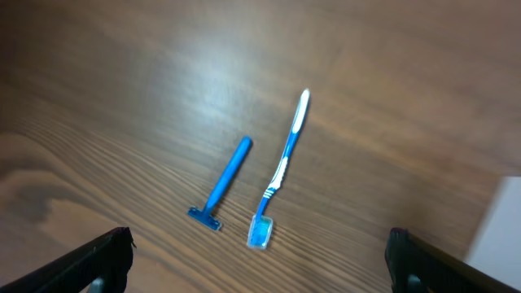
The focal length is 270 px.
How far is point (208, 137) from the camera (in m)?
0.32
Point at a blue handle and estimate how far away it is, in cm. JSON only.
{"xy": [241, 151], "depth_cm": 30.2}
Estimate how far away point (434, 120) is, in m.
0.29
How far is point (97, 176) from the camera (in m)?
0.33
